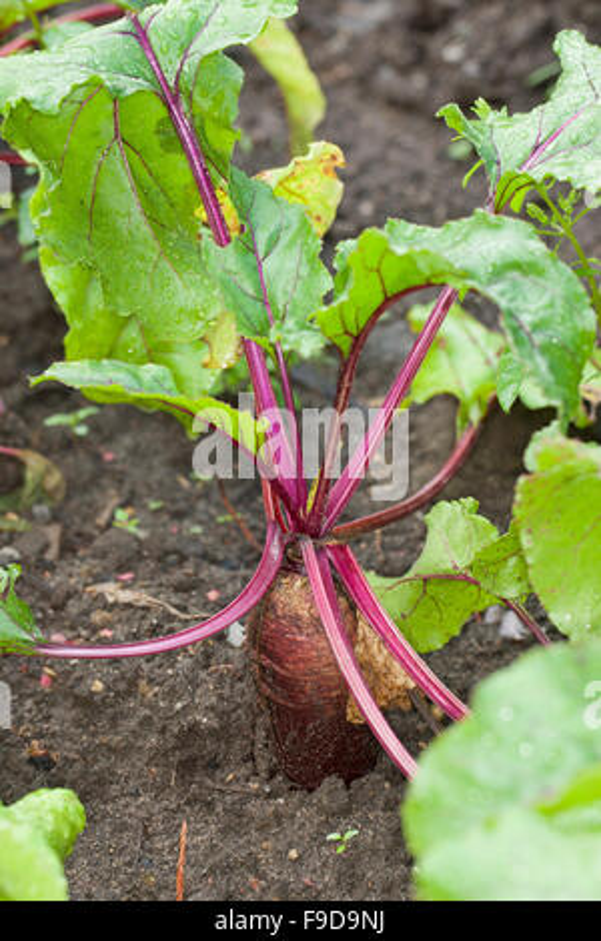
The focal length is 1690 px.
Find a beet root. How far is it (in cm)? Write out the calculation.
Location: (305, 687)
Endpoints: (279, 575), (329, 773)
Size in pixels = sqrt((329 - 279)^2 + (773 - 575)^2) = 204 px
Actual size ≈ 8.5 cm
Distance = focal length * actual size / size in pixels = 1690 * 8.5 / 204 = 70.4 cm
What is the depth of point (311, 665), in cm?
69.6
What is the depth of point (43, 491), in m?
0.901
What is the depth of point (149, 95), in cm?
69.9
